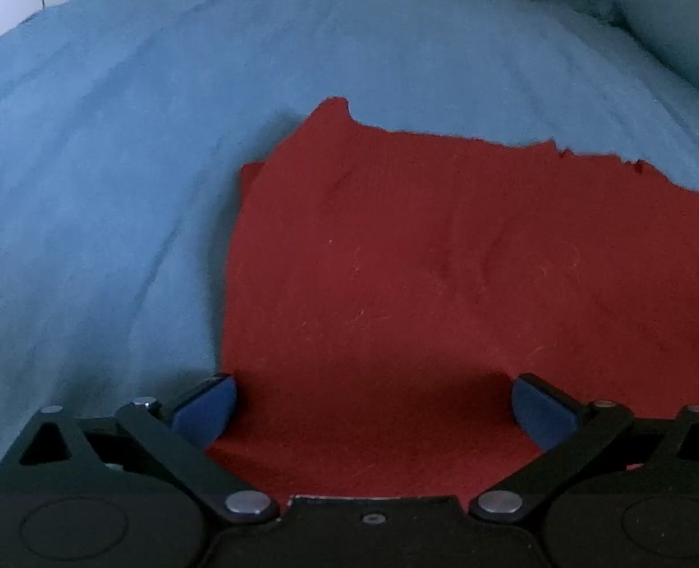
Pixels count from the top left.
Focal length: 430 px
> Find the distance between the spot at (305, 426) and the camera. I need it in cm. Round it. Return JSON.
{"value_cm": 13}
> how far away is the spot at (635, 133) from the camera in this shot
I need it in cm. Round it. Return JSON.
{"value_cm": 32}
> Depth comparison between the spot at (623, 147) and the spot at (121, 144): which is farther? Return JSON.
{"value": "spot at (623, 147)"}
